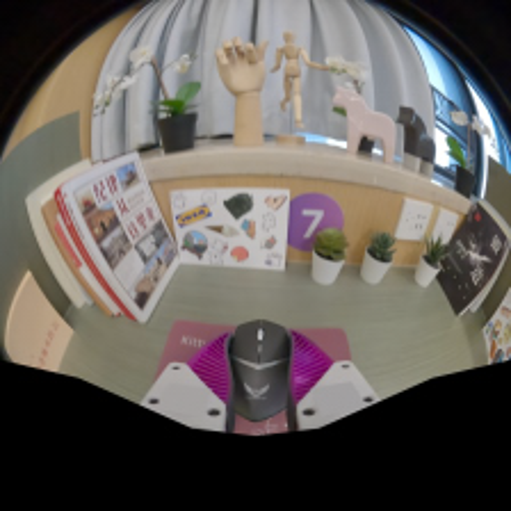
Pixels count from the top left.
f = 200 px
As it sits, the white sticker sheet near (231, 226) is 14.1 cm tall.
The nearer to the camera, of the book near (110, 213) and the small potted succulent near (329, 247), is the book.
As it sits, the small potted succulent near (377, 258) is 9.2 cm tall.
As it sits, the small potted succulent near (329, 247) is 9.4 cm tall.
